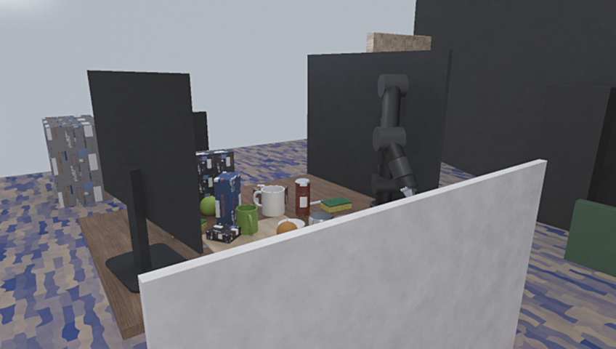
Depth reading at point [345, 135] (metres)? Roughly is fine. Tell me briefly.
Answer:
Somewhere near 1.7 metres.
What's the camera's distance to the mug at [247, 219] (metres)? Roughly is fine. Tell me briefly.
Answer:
Estimated at 1.2 metres.
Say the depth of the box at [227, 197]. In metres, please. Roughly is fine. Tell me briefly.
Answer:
Somewhere near 1.3 metres.
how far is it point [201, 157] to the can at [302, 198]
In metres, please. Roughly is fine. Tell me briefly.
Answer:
Somewhere around 0.4 metres.
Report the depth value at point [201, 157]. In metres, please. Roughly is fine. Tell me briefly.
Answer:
Approximately 1.4 metres.
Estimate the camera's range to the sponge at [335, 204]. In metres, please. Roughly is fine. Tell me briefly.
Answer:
1.4 metres or so.
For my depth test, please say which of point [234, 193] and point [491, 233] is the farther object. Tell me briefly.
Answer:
Point [234, 193] lies farther out.
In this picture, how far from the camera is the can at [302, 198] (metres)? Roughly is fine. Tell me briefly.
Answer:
1.3 metres from the camera.
